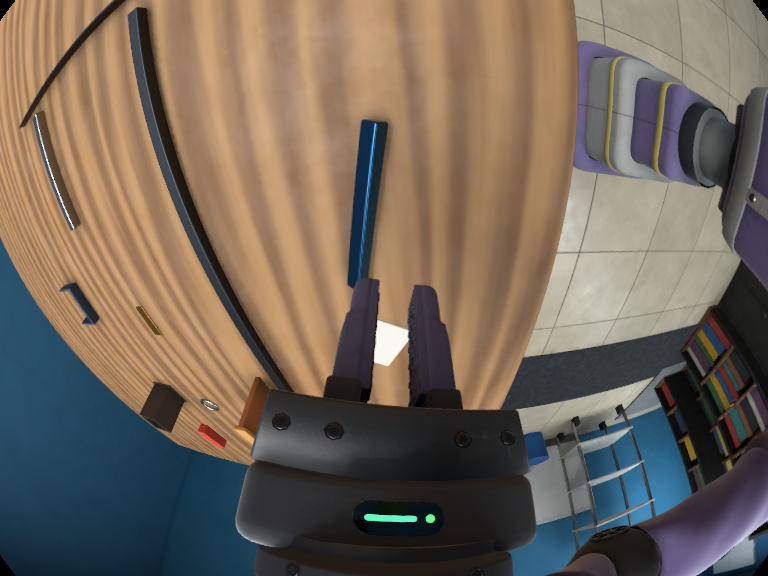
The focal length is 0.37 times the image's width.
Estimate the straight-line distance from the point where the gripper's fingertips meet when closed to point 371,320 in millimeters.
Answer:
29

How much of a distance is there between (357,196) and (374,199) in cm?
1.2

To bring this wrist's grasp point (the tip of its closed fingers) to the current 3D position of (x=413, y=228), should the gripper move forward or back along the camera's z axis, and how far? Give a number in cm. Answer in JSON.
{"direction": "forward", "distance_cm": 9.1}

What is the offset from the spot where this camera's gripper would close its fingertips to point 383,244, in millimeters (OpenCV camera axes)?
(-5, -39, 102)

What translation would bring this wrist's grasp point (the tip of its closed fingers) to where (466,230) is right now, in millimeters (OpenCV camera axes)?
(62, -50, 89)

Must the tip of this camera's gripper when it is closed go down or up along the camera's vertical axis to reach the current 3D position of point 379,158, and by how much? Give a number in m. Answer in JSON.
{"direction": "up", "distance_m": 0.090}

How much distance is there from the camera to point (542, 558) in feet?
5.249

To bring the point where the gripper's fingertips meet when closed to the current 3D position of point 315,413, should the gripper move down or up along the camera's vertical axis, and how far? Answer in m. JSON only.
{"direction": "down", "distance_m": 0.027}

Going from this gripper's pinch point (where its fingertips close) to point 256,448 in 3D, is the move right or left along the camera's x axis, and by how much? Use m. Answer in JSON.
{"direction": "left", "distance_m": 0.034}

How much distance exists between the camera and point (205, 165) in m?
0.188

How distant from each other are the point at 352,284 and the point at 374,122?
13.4 centimetres

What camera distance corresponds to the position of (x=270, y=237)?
232mm

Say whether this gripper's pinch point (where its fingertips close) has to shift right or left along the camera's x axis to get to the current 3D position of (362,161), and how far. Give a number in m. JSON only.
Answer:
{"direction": "left", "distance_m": 0.019}

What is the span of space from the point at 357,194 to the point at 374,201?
0.044 feet

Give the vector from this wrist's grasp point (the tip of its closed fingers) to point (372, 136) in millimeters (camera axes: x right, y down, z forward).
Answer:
(-12, -100, 31)

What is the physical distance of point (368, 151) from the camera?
0.169m

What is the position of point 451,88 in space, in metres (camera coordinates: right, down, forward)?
(0.045, -0.133, 0.151)

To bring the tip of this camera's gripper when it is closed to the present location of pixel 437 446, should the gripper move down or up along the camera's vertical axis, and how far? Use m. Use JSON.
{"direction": "down", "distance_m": 0.035}

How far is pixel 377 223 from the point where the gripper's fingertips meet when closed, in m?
0.106

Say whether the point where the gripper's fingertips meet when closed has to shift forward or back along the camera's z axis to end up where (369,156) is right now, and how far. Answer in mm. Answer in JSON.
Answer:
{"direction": "forward", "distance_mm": 40}
